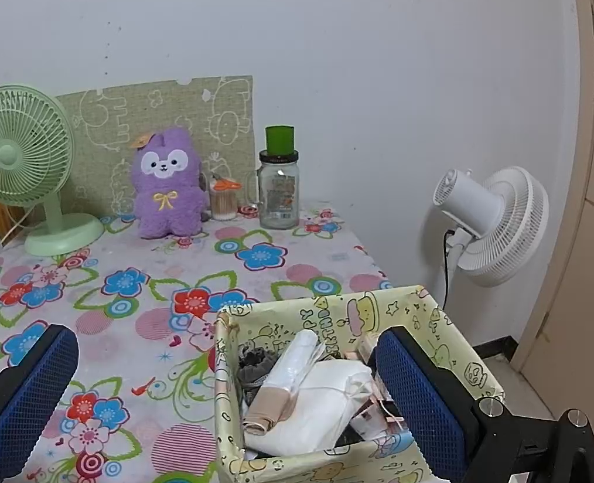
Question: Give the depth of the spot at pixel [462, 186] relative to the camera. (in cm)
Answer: 72.1

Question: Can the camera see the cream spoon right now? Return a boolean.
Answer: false

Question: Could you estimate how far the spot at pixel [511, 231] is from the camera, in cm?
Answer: 67.8

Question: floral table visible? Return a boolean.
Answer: true

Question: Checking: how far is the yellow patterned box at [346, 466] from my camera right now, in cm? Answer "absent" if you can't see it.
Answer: 18.7

